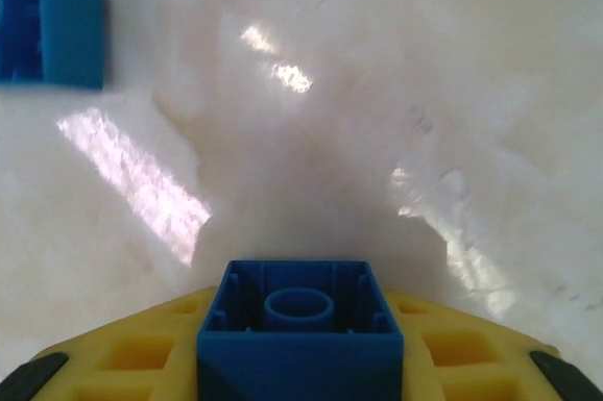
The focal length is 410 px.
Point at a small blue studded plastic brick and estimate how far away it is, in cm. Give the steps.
Pixel: (265, 339)
Edge pixels: (199, 331), (399, 331)
Apparent span = 399 - 199 = 200 px
True span ≈ 3.1 cm
Depth = focal length × true span / apparent span = 410 × 3.1 / 200 = 6.4 cm
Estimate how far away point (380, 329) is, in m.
0.070
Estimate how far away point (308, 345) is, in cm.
6.0
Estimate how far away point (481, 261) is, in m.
0.094
